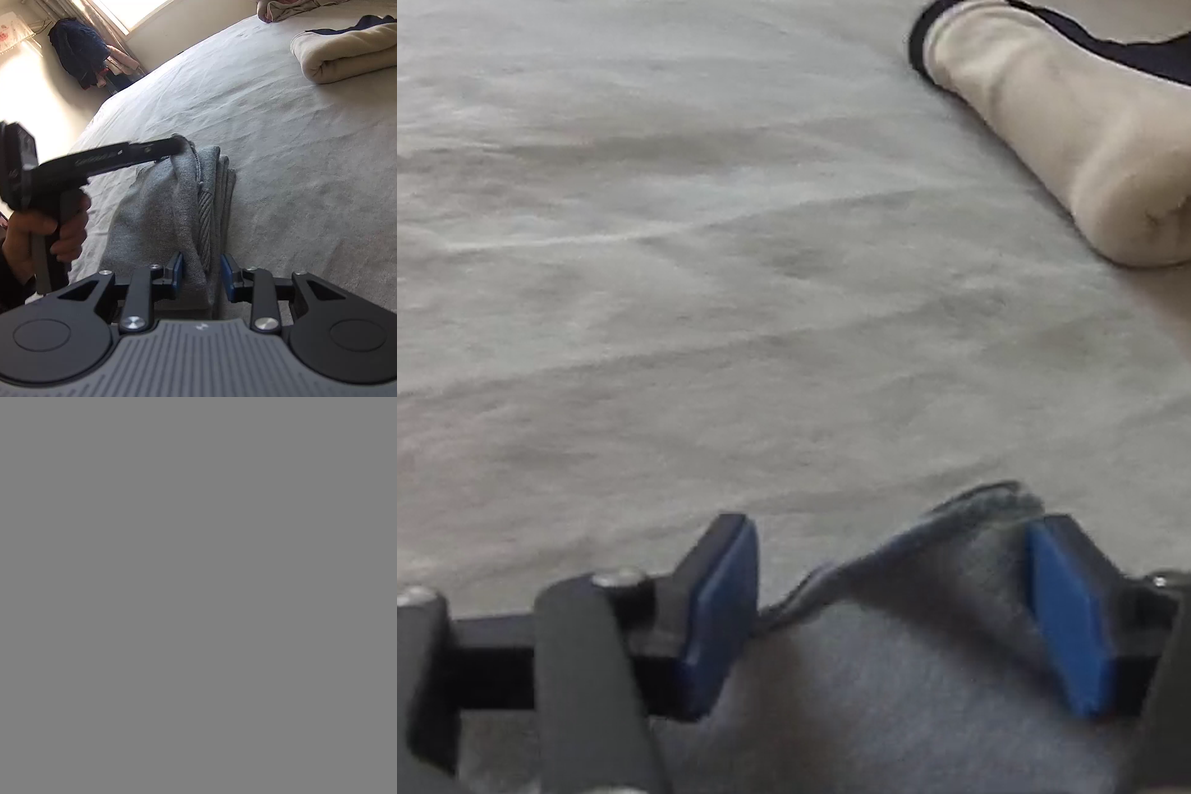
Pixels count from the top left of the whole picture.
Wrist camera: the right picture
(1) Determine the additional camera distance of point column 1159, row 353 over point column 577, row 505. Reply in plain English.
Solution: Roughly 3.5 in.
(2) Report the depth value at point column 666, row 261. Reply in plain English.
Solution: It's roughly 11.8 in from the lens.
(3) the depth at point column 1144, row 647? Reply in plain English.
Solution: I'd say 3.8 in.
